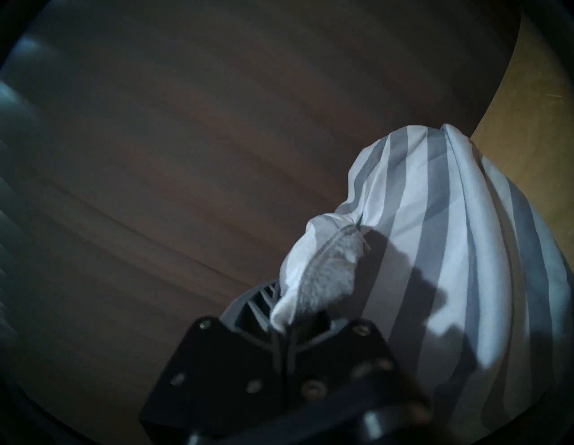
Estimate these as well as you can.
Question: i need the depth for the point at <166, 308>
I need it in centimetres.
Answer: 91.1cm.

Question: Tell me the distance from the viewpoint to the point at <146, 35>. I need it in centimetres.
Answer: 50.7cm.

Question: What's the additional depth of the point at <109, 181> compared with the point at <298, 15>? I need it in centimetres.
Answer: 14.7cm.

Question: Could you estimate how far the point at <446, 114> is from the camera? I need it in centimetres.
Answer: 67.5cm.

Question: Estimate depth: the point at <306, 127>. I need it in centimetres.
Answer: 66.5cm.

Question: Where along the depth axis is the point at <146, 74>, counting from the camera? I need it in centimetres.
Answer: 55.5cm.

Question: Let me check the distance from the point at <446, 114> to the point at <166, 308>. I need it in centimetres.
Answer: 135.1cm.

